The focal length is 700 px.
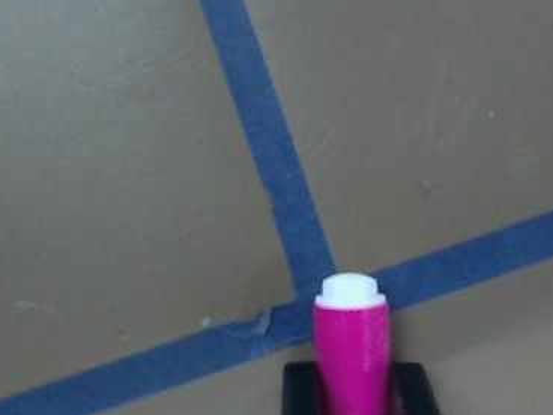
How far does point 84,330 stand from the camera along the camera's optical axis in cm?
16.7

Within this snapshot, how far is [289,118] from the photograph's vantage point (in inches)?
6.44

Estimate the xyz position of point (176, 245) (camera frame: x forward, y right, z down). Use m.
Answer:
(0.165, -0.023, 0.009)

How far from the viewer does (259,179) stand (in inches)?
6.45

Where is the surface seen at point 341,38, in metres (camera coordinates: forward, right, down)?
(0.163, 0.015, -0.040)

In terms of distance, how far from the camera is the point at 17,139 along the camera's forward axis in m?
0.168

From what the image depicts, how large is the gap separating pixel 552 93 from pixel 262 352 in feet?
0.295

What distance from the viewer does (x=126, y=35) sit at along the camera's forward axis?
16.7cm

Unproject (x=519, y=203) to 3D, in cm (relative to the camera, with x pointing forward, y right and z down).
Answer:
(15.9, 5.6, -0.1)

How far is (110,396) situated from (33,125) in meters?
0.066

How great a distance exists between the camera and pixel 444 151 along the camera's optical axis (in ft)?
0.527

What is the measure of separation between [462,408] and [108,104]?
10.8 centimetres

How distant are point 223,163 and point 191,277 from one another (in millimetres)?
28

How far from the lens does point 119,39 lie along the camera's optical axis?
0.167 m

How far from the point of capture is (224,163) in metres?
0.165

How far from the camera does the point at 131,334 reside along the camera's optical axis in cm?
16.6

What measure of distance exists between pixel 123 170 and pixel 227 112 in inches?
1.11
